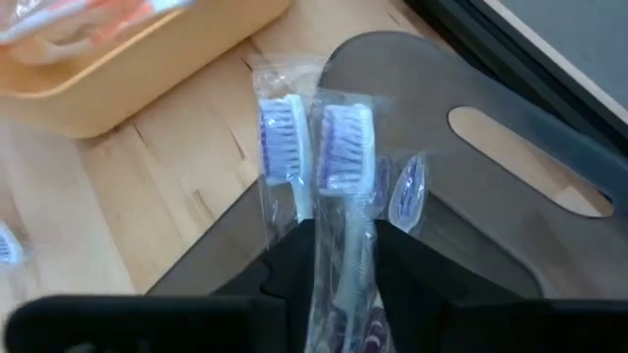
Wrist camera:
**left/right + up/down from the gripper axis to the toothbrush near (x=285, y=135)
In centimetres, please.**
2.0 to the left; 3.1 up

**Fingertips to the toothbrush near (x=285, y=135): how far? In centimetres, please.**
3.8

